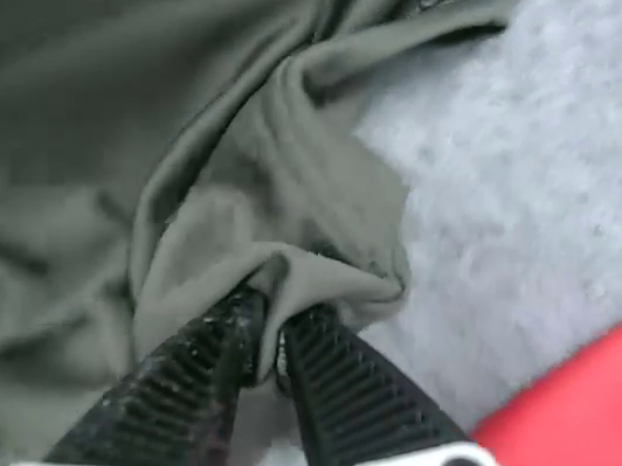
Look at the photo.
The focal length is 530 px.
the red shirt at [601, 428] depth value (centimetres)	20.2
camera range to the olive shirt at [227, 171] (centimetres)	16.3
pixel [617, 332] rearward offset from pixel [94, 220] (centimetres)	6.4
